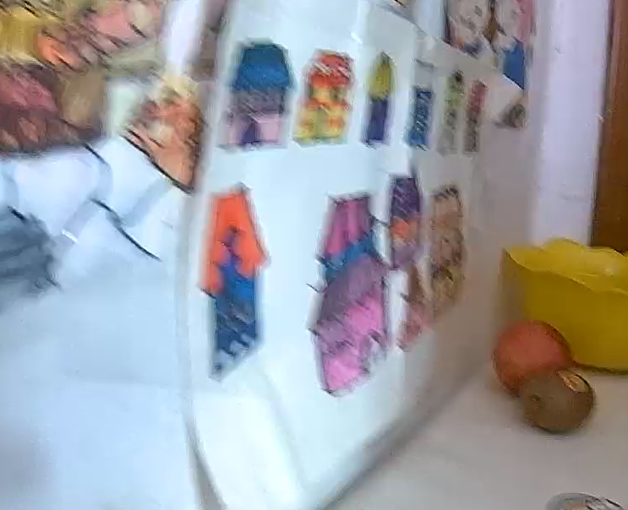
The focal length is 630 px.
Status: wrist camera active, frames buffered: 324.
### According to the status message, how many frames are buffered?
The status message reports that 324 frames are buffered.

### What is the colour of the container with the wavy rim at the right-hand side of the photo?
Bright yellow

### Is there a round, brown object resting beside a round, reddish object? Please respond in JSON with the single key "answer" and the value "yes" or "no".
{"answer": "yes"}

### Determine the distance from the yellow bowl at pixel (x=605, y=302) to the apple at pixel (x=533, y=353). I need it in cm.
10 cm.

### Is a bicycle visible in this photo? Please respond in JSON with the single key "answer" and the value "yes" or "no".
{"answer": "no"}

